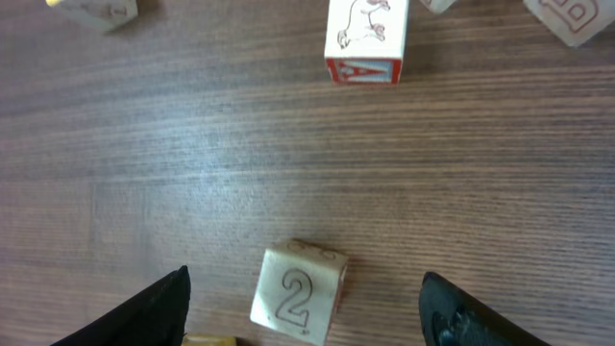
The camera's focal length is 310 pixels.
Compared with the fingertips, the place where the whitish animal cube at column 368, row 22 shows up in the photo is higher.
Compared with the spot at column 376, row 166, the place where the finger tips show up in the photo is lower.
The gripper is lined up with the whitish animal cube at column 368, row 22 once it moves 2.4 centimetres to the right and 7.4 centimetres up.
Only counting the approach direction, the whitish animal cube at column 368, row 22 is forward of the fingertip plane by 5.7 centimetres.
